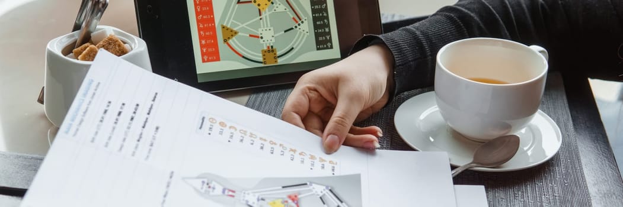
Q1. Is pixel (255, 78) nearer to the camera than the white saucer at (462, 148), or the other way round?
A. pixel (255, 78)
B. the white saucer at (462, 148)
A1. B.

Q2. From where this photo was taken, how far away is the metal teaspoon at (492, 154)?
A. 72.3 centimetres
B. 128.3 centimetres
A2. A.

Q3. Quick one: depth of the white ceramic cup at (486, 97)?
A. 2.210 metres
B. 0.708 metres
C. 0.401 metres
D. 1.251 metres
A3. B.

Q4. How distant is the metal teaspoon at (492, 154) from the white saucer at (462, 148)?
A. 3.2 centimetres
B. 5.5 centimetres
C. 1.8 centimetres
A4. A.

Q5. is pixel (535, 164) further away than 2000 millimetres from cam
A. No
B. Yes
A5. A.

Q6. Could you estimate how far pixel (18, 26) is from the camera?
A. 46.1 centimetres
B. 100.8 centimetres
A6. B.

